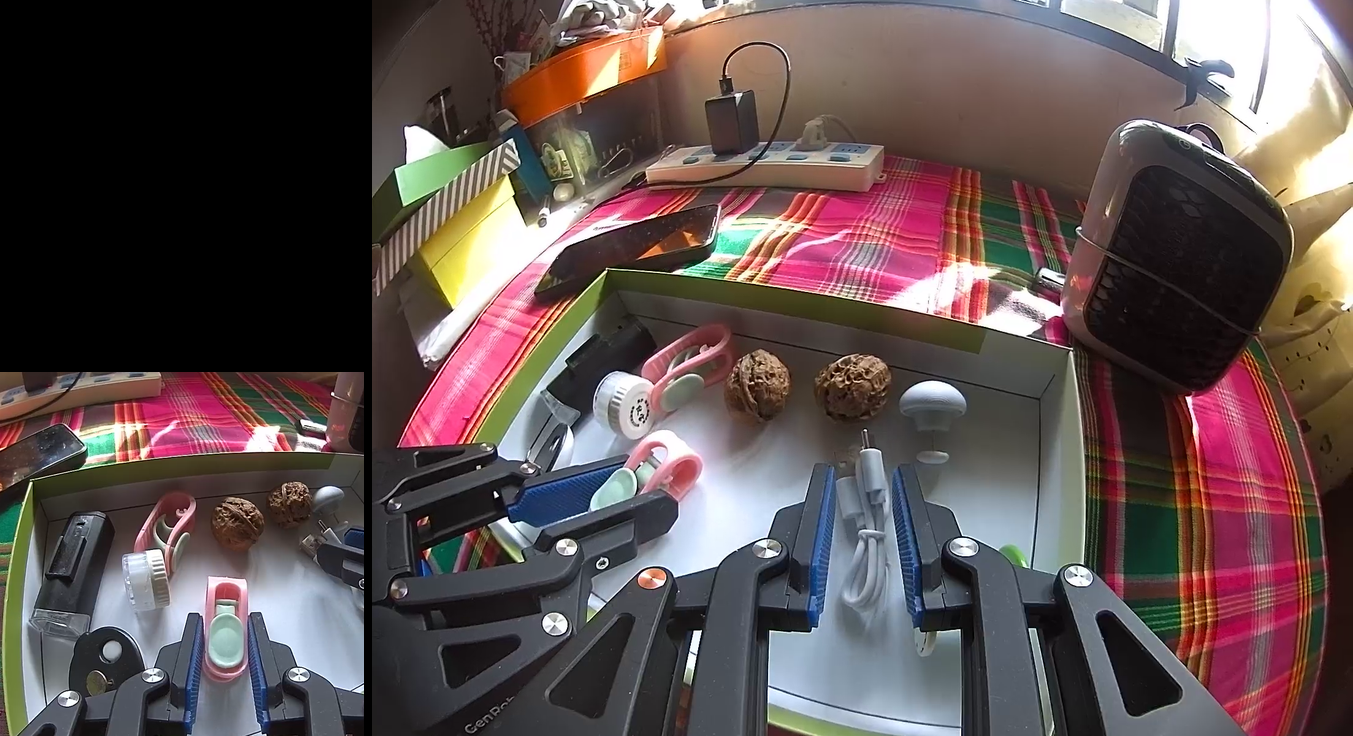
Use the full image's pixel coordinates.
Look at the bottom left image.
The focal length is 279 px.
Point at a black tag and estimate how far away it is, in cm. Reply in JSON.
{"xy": [106, 659], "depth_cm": 9.3}
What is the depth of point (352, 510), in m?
0.200
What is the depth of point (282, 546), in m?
0.167
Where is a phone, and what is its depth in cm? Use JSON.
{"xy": [2, 474], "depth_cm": 16.2}
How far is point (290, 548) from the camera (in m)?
0.168
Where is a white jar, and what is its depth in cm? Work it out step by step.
Location: (147, 581)
Endpoints: (141, 552), (152, 610)
Span in pixels = √((152 - 141)² + (610 - 552)²) = 59 px
Physical span ≈ 2.6 cm
Depth = focal length × physical span / span in pixels = 279 × 2.6 / 59 = 12.3 cm
